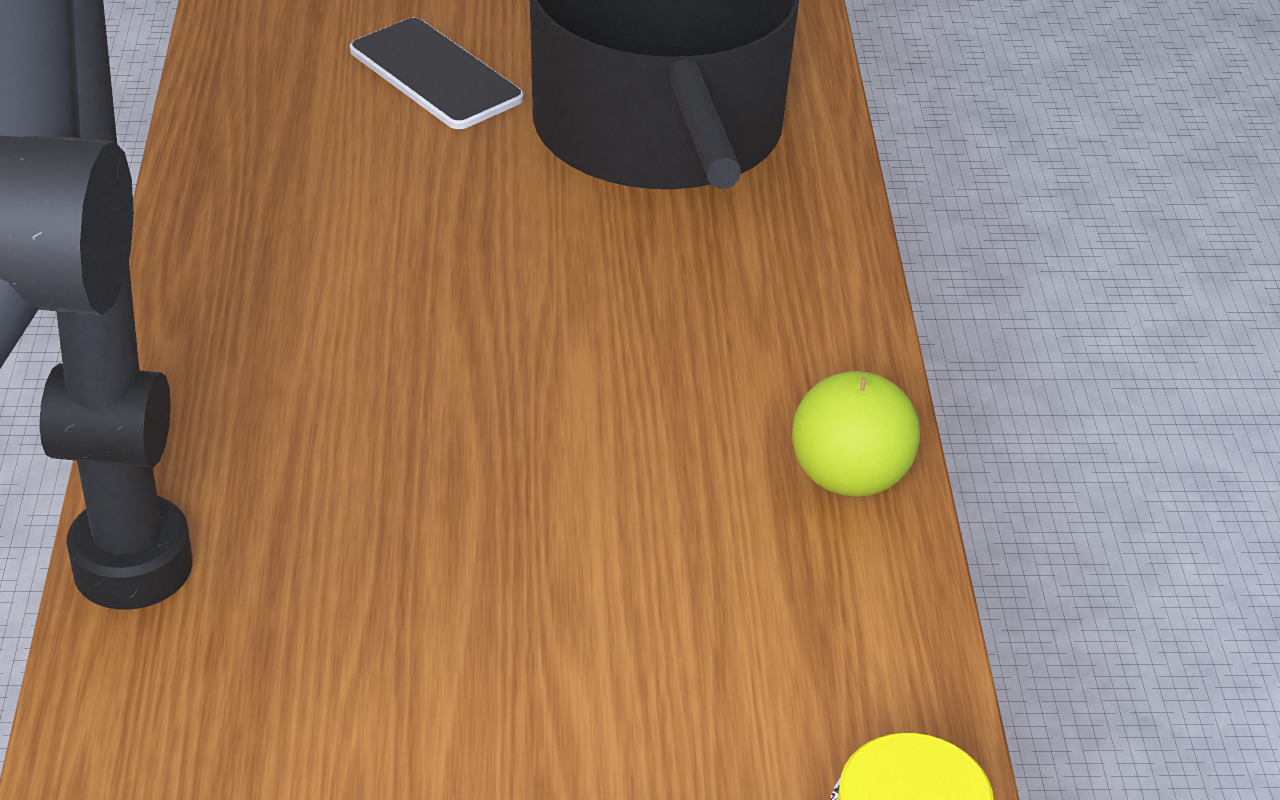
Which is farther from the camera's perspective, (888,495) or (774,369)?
(774,369)

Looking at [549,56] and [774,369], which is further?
[549,56]

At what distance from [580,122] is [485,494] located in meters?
0.351

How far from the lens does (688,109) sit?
55.49 inches

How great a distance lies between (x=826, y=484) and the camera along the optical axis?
1.290 meters

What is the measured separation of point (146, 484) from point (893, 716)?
44.2cm

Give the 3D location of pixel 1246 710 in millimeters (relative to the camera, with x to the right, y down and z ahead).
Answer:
(600, 307, 2075)

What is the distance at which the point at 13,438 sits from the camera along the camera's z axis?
90.42 inches

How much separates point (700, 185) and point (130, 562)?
1.799ft

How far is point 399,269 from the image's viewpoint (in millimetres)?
1468

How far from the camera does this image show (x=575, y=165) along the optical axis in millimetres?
1564

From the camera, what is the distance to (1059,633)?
7.026ft

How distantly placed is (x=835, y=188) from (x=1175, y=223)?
1238 mm

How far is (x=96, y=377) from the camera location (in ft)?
3.689

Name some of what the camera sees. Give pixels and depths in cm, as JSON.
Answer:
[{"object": "phone", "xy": [436, 73], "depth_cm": 163.9}]

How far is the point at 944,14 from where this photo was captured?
3030 millimetres

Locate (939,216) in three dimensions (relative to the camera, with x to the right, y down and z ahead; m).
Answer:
(0.380, -0.233, 2.665)

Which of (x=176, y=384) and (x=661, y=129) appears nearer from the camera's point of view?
(x=176, y=384)
